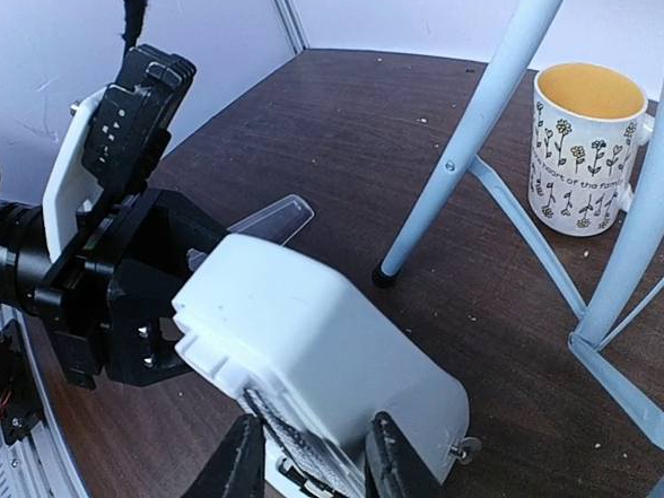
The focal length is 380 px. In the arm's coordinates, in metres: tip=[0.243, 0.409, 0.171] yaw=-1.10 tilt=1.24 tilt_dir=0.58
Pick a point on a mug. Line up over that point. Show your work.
Mug: at (592, 122)
Spot straight below the gripper: (314, 429)
Error right in the picture ≈ 0.174 m
Error up in the picture ≈ 0.149 m
Picture right, in the arm's axes = (cos(yaw), sin(yaw)) = (cos(-1.10), sin(-1.10)) = (0.454, -0.891)
Picture up, in the arm's axes = (-sin(yaw), cos(yaw)) = (0.891, 0.454)
Move = error right * picture right + error up * picture up = 0.174 * (0.454, -0.891) + 0.149 * (0.891, 0.454) = (0.212, -0.087) m
New position = tip + move = (0.243, 0.409) + (0.212, -0.087) = (0.455, 0.322) m
Length of the move = sqrt(0.212^2 + (-0.087)^2) = 0.229 m
Lined up to begin with (within 0.02 m)? 0.229 >= 0.02, so no
